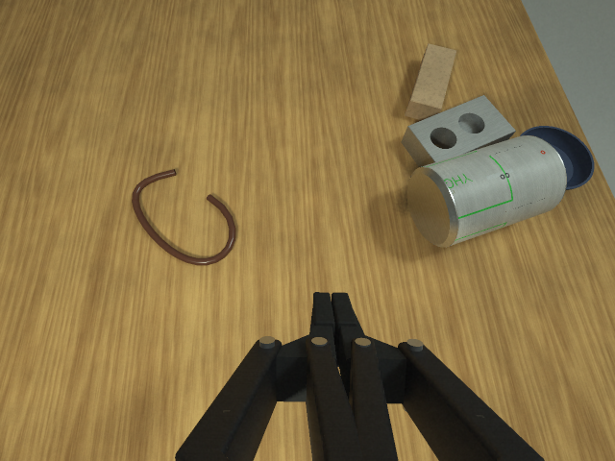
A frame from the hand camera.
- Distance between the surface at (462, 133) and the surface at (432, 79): 78 millimetres
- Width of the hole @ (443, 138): 27 millimetres
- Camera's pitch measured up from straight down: 23 degrees
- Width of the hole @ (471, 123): 27 millimetres
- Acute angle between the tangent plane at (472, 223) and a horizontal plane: 56 degrees
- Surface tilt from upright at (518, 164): 89 degrees
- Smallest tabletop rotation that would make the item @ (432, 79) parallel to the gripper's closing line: 71 degrees
